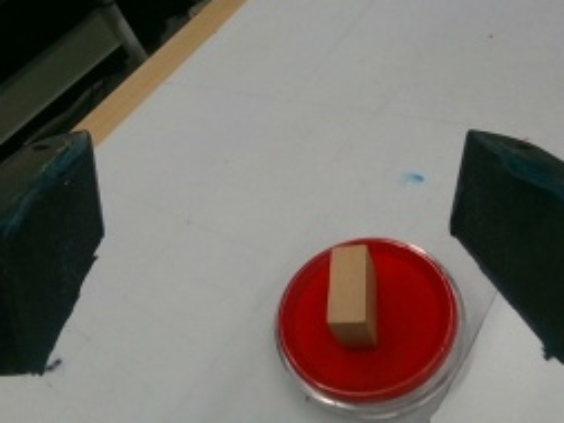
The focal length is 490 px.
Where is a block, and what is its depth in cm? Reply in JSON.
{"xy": [353, 294], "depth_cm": 18.5}
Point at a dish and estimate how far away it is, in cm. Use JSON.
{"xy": [404, 339], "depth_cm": 19.1}
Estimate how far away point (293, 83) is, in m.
0.37
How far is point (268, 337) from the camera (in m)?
0.23
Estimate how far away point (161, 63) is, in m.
0.52
